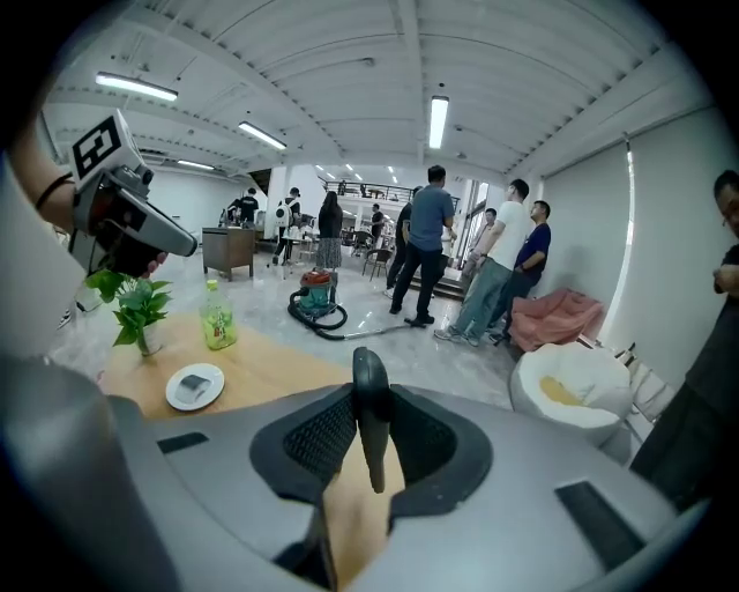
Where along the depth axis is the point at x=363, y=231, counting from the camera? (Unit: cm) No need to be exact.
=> 420 cm
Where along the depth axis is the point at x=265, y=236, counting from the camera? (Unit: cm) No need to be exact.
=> 502 cm
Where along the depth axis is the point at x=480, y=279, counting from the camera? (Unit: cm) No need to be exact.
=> 147 cm
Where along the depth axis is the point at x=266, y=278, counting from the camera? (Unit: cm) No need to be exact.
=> 263 cm
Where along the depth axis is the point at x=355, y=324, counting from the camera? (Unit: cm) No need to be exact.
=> 173 cm
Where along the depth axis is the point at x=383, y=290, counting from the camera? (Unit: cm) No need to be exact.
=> 302 cm
